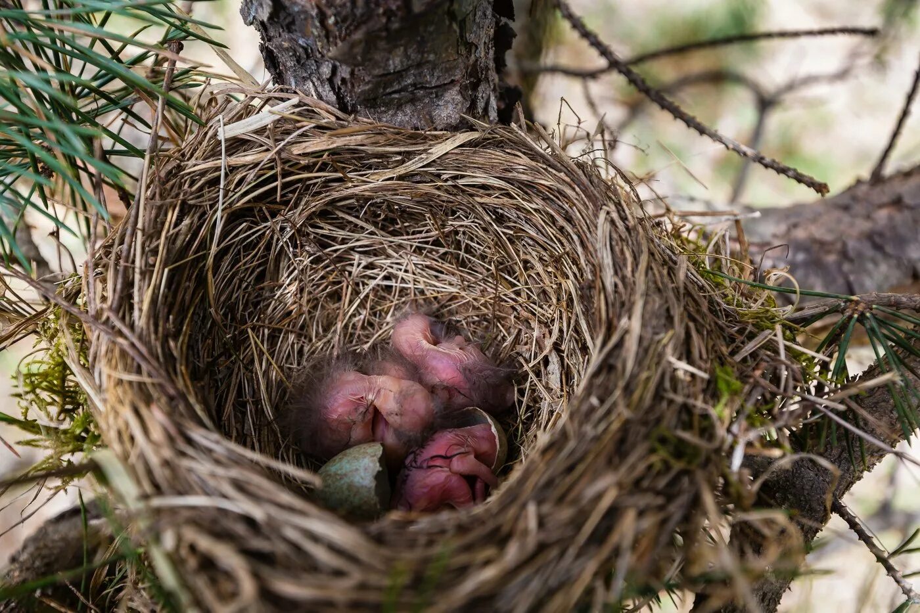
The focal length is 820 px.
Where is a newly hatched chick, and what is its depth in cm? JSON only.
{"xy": [361, 412], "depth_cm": 22.6}
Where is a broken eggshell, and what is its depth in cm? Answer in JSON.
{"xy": [356, 482], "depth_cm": 20.0}
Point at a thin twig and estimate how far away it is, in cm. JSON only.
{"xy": [701, 46], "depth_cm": 29.5}
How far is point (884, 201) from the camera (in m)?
0.285
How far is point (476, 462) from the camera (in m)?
0.209
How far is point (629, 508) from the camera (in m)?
0.152
